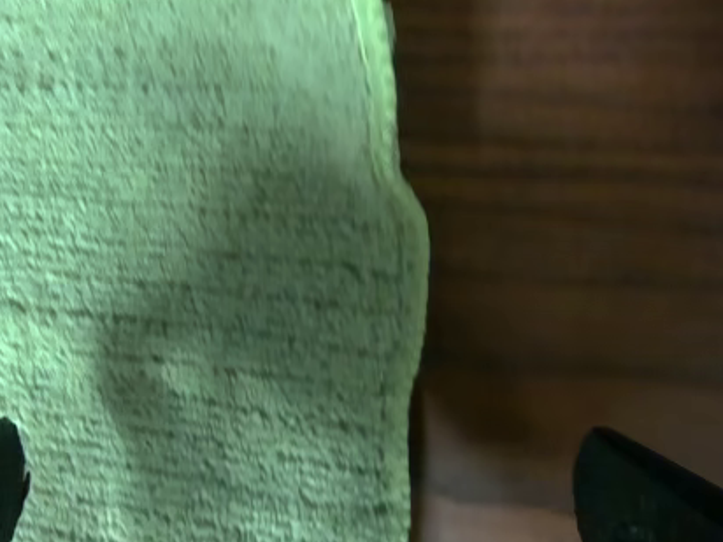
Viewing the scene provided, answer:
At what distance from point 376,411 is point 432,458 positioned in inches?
0.55

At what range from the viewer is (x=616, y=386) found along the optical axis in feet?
0.361

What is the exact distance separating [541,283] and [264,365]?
5.5 centimetres

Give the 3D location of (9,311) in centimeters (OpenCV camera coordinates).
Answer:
(-7.7, 0.9, 11.6)

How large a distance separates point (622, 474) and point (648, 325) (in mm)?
32

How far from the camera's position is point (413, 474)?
0.371 feet

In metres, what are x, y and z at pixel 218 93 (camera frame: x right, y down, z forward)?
(-0.028, -0.035, 0.110)

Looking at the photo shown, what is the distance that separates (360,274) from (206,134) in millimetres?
41

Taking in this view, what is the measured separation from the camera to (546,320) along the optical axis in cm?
11.0

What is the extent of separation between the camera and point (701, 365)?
0.109 meters

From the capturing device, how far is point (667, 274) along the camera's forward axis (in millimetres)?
109

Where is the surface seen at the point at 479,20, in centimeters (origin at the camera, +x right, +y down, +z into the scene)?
(2.2, -4.7, 10.8)

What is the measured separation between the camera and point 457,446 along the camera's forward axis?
0.112m

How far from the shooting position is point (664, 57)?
10.7 cm

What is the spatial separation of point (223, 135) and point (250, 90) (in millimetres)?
10

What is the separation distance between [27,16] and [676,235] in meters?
0.136

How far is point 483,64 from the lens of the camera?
0.109 meters

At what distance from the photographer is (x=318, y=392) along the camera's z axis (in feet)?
0.371
